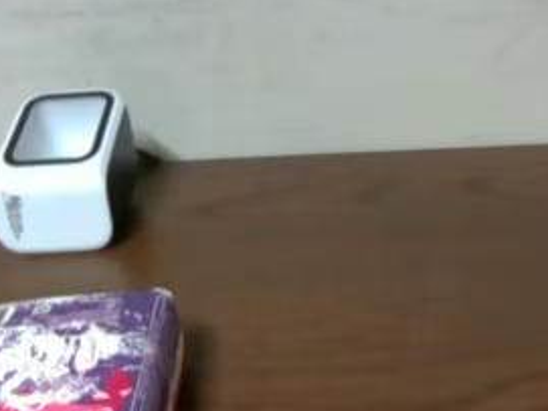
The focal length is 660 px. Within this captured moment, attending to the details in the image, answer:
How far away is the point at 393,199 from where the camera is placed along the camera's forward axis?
53.1cm

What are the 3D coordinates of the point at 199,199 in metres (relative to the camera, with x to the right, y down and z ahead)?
(-0.061, -0.004, 0.565)

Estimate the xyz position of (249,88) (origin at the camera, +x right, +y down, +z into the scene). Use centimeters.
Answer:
(-2.0, -10.5, 60.6)

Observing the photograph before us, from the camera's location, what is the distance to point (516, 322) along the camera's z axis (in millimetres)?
373

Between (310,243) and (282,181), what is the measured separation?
116 millimetres

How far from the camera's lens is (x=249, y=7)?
0.57 metres

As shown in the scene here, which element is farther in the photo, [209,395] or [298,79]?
[298,79]

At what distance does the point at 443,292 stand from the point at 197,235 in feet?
0.64

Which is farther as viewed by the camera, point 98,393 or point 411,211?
point 411,211

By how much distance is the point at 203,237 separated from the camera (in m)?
0.51

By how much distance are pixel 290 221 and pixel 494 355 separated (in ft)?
0.68

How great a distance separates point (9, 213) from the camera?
1.613 ft

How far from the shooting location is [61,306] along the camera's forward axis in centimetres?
33.5

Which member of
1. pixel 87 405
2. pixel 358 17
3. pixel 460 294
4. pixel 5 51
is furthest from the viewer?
pixel 5 51

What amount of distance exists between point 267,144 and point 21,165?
224 mm

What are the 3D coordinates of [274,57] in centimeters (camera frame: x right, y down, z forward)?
(0.2, -12.9, 59.2)

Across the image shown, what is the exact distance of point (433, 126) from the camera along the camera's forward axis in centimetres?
60.5

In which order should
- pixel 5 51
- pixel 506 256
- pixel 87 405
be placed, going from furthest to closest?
pixel 5 51 > pixel 506 256 > pixel 87 405

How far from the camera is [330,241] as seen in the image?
0.48m

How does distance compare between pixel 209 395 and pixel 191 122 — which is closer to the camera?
pixel 209 395

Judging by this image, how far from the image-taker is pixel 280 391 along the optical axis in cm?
34.4

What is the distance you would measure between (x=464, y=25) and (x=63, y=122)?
0.34 m

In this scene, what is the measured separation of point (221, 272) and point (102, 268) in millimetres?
89
